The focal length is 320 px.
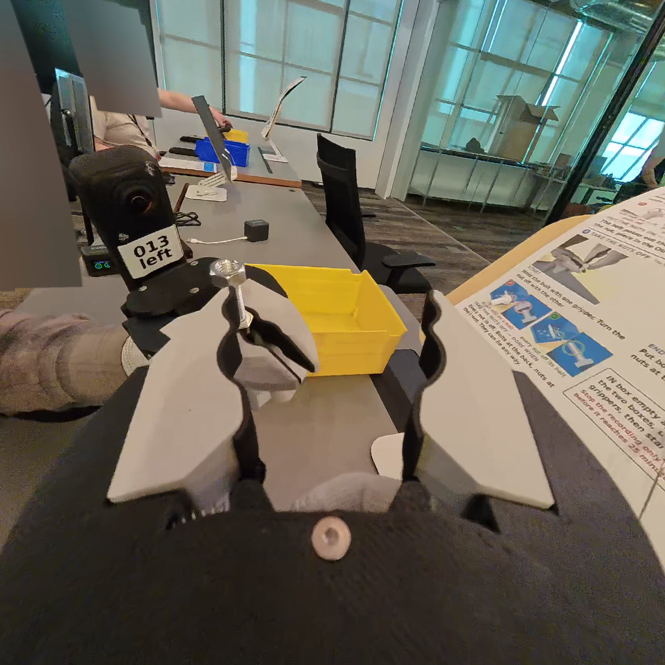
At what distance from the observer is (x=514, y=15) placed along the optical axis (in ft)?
13.511

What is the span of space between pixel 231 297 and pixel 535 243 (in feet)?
1.237

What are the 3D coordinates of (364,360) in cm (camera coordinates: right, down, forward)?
(5.2, 4.4, 51.5)

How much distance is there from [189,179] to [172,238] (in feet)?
5.372

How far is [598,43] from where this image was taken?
4.371 m

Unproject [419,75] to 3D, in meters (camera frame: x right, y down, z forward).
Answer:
(1.186, -3.538, 4.227)

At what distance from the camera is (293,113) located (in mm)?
4449

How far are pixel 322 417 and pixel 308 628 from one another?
1.402 ft

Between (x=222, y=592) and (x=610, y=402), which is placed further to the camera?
(x=610, y=402)

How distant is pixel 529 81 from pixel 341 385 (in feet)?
20.967

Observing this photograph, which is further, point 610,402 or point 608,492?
point 610,402

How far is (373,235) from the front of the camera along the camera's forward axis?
11.418 feet

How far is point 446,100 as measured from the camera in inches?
179.04

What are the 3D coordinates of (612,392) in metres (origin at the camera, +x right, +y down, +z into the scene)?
(0.215, 0.046, 0.247)

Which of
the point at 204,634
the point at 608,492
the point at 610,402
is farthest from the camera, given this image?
the point at 610,402

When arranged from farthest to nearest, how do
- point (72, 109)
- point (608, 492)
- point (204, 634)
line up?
1. point (72, 109)
2. point (608, 492)
3. point (204, 634)

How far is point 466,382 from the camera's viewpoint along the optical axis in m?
0.085

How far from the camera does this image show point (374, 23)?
13.394 ft

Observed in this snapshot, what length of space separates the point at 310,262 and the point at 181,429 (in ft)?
3.128

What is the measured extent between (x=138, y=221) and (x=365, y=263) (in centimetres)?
143.2

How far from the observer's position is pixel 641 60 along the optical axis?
116.2cm

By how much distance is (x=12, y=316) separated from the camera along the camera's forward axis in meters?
0.353

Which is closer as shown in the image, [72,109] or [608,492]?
[608,492]
